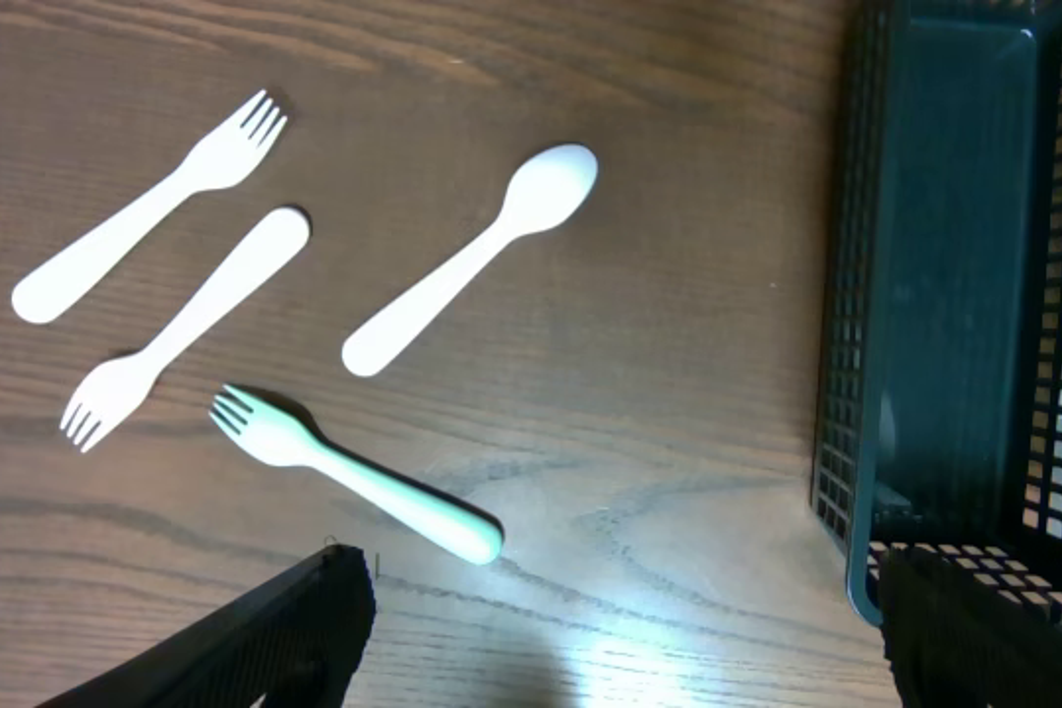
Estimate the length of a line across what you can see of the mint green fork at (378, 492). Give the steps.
Actual size ≈ 15.8 cm
Edges: (213, 405), (497, 555)
Apparent size = √((497 - 213)² + (555 - 405)²) = 321 px
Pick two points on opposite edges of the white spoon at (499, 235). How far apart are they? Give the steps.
Actual size ≈ 15.8 cm
Edges: (360, 374), (586, 150)
Apparent size = √((586 - 360)² + (374 - 150)²) = 318 px
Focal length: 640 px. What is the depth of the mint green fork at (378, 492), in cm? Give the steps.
Distance from the camera = focal length · actual size / apparent size = 640 · 15.8 / 321 = 31.5 cm
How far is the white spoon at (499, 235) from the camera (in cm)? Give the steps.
Distance from the camera = focal length · actual size / apparent size = 640 · 15.8 / 318 = 31.8 cm
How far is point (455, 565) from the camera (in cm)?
32.4
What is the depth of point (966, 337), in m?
0.329
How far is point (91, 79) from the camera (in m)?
0.307
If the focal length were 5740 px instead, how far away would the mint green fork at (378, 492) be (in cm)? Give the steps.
Distance from the camera = focal length · actual size / apparent size = 5740 · 15.8 / 321 = 282.5 cm
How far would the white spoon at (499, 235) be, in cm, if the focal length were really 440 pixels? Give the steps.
Distance from the camera = focal length · actual size / apparent size = 440 · 15.8 / 318 = 21.9 cm
